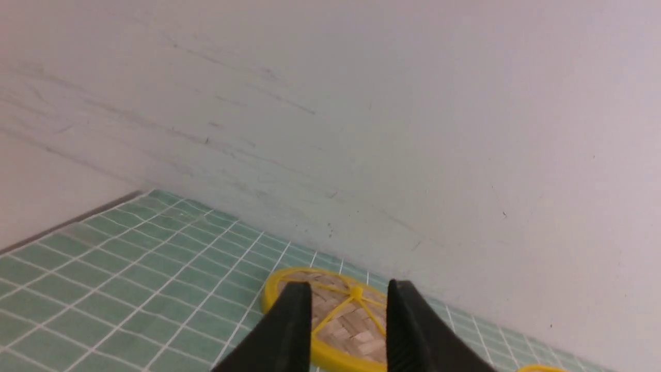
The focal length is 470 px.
(1) depth from camera for the spot at pixel (196, 246)
I need it in centimetres. Roughly is fine.
Solution: 67cm or so.
(2) Would you say the spot at pixel (117, 123) or the spot at pixel (77, 264) is farther from the camera?
Solution: The spot at pixel (117, 123), it's more distant.
(3) Let me know the depth of the spot at pixel (271, 44). I need it in centimetres. Roughly is fine.
Solution: 78cm, roughly.
(4) Would you say the spot at pixel (398, 145) lies more than 40cm from where the camera is? Return a boolean.
Solution: True
(5) how about the spot at pixel (378, 143), is it farther than 100cm from the camera
Return a boolean.
Solution: False
